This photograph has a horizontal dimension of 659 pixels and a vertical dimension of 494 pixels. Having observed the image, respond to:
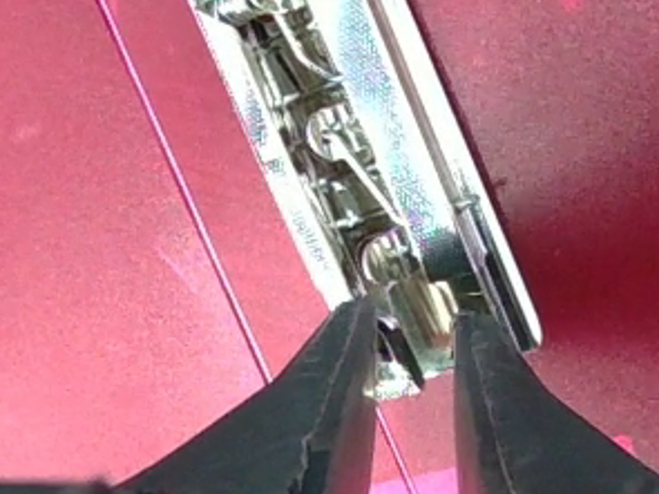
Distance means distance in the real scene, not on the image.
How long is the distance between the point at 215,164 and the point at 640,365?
3.09 inches

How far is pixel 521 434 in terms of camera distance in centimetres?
9.2

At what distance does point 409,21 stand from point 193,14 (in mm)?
38

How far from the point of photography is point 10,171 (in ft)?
0.63

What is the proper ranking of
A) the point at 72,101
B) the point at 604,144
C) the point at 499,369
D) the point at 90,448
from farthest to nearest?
the point at 90,448 → the point at 72,101 → the point at 604,144 → the point at 499,369

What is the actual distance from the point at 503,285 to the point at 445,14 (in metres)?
0.04

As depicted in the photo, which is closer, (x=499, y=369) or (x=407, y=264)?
(x=499, y=369)

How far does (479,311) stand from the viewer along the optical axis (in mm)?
151

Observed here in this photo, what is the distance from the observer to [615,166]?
13.6 cm

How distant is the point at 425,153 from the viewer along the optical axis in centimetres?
14.7

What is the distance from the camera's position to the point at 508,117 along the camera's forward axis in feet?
0.47

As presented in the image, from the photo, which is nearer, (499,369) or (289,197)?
(499,369)

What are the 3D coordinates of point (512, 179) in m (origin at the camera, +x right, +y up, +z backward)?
(0.028, 0.010, -0.144)

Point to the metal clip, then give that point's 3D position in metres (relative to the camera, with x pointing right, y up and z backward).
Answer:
(340, 108), at (0.002, 0.022, -0.153)

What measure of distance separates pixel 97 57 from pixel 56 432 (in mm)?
81

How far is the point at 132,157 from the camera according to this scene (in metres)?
0.18

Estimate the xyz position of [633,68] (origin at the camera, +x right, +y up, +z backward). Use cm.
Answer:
(4.3, 2.5, -13.1)

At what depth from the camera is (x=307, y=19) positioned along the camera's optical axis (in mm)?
151
